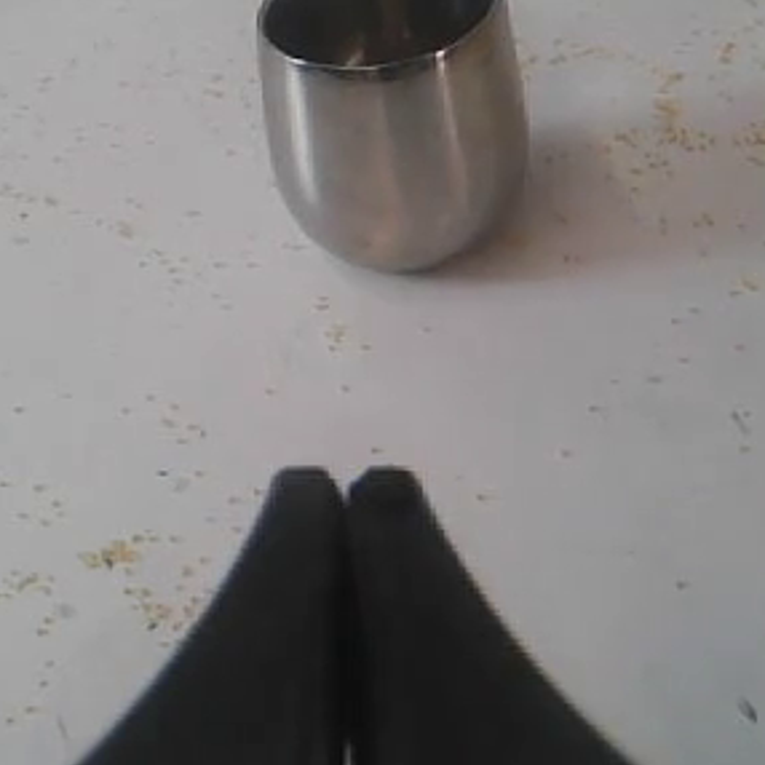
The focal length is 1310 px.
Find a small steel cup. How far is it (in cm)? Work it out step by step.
Position in the image: (415, 25)
Endpoints: (269, 123), (520, 91)
Size in pixels = sqrt((520 - 269)^2 + (123 - 91)^2) = 253 px
True size: about 6.8 cm
Distance = focal length * true size / size in pixels = 1310 * 6.8 / 253 = 35.2 cm
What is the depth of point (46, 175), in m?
0.444
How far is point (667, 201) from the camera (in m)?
0.384
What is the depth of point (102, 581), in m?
0.304
